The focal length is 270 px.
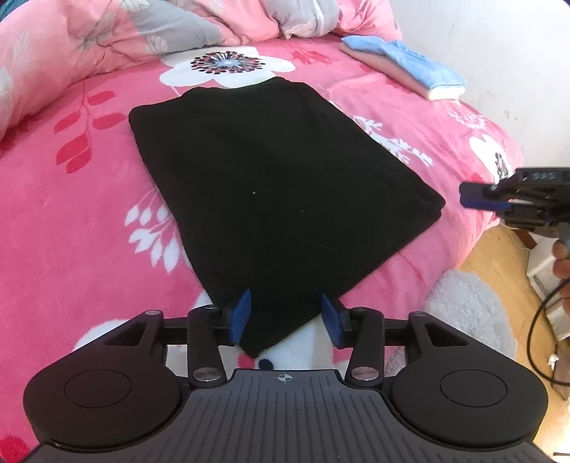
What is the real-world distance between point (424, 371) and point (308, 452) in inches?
1.49

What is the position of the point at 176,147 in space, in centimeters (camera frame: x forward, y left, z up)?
(22.1, 9.9, 8.1)

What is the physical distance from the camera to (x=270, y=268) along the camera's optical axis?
0.559 ft

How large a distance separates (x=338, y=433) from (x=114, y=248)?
185 millimetres

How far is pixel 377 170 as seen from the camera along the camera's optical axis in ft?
0.78

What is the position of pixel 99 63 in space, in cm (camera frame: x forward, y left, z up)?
(29.8, 31.4, 29.2)

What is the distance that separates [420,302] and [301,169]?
148mm

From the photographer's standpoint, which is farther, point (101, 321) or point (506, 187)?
point (506, 187)

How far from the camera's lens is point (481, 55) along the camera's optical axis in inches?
31.97

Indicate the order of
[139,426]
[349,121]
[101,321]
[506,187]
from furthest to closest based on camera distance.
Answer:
[349,121], [506,187], [101,321], [139,426]

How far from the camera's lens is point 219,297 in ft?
0.51

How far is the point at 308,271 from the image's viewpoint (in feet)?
0.57

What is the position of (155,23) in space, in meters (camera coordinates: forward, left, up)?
(0.291, 0.211, 0.344)

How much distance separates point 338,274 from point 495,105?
1.42 m

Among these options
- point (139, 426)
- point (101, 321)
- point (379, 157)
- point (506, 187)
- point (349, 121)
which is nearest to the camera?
point (139, 426)

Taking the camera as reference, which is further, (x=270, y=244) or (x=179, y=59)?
(x=179, y=59)

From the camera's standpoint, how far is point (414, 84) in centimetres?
46.5

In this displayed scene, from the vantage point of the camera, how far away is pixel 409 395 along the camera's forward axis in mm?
51

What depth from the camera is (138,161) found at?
0.724 feet

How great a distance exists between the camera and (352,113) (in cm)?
32.9

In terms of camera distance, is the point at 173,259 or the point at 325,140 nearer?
the point at 173,259

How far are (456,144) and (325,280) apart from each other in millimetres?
364

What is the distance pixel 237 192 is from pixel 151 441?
0.579 ft
